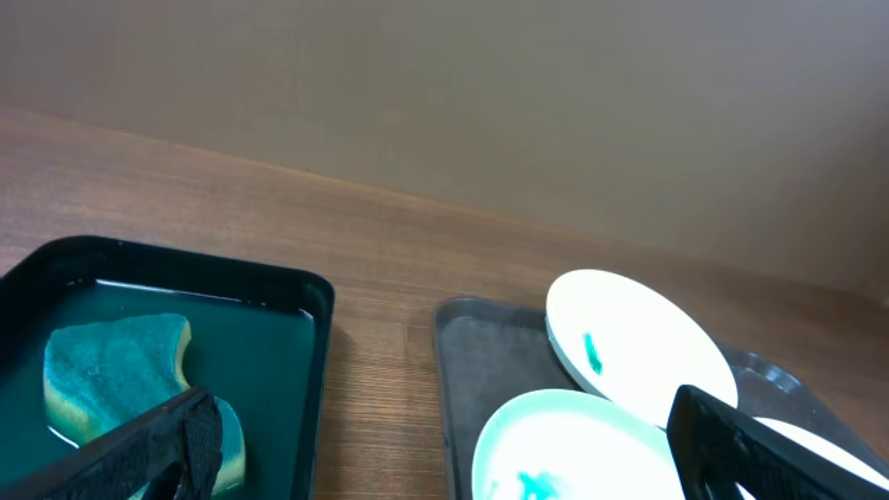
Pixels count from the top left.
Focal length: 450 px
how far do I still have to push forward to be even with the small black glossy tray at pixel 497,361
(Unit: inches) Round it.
about 9 inches
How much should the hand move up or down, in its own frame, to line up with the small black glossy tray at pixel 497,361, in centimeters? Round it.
18 centimeters down
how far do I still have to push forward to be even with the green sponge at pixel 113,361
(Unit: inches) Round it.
about 4 inches
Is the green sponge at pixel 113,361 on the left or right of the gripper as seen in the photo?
left
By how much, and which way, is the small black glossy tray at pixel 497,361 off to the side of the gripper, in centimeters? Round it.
4 centimeters to the right
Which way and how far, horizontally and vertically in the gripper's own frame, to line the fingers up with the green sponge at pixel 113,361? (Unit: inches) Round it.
7 inches to the left / 3 inches down
